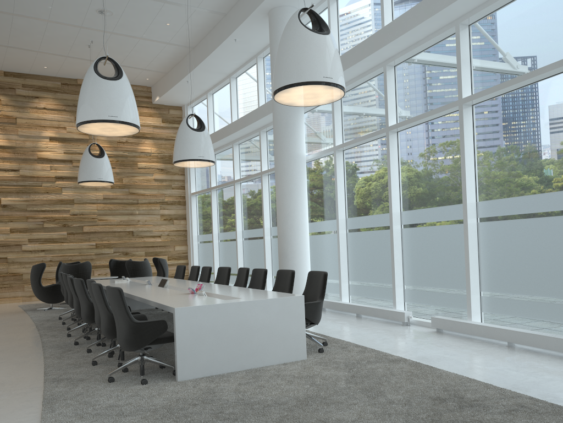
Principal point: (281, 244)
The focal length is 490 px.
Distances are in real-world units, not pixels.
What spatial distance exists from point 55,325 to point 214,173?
288 inches

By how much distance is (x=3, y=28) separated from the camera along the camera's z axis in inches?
453

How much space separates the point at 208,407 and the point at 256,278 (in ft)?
12.4

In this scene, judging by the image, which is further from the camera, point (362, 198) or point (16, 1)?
point (16, 1)

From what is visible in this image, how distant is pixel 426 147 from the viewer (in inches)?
295

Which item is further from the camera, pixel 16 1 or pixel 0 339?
pixel 16 1

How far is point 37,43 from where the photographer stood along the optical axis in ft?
40.6

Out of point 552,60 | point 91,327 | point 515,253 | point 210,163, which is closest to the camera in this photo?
point 552,60

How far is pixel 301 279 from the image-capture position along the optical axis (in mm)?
9843

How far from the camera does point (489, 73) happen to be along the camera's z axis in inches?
251

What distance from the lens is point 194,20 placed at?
1149 centimetres

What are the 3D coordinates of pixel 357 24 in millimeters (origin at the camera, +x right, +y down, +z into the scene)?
(1390, -4054, 8966)

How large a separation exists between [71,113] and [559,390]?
1487 centimetres

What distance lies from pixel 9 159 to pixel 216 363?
1220 cm

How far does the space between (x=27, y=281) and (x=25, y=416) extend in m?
11.6

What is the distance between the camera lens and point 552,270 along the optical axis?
222 inches

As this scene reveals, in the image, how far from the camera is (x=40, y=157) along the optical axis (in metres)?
14.4

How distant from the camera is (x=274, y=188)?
12.1 metres

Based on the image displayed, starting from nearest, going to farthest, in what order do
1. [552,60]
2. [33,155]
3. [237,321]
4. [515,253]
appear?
[237,321], [552,60], [515,253], [33,155]

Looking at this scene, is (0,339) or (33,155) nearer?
(0,339)

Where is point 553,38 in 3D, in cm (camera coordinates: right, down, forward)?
(309, -234, 553)

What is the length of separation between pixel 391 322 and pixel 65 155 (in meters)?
11.5

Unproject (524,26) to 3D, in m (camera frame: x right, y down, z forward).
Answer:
(2.93, -2.64, 5.88)
